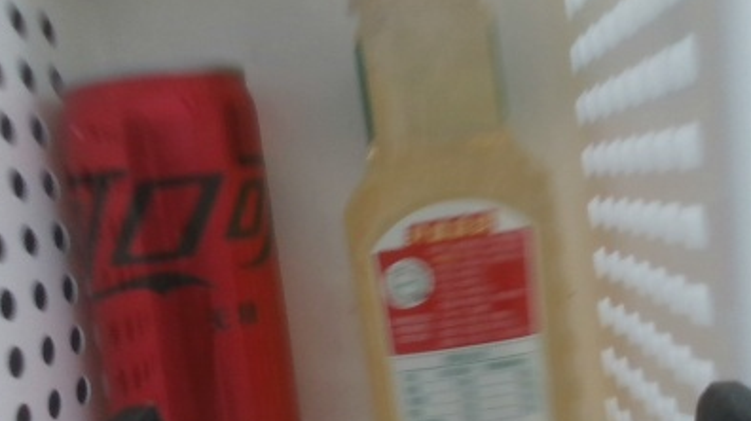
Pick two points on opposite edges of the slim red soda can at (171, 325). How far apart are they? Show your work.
True span: about 5.1 cm
Edges: (93, 338), (282, 307)
Apparent span = sqrt((282 - 93)^2 + (338 - 307)^2) = 192 px
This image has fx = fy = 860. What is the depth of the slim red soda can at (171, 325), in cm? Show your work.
Depth = focal length * true span / apparent span = 860 * 5.1 / 192 = 22.8 cm
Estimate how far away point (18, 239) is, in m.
0.233
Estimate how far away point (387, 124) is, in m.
0.223
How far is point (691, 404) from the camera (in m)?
0.202
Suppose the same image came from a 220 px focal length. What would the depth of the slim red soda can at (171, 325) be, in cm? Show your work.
Depth = focal length * true span / apparent span = 220 * 5.1 / 192 = 5.8 cm
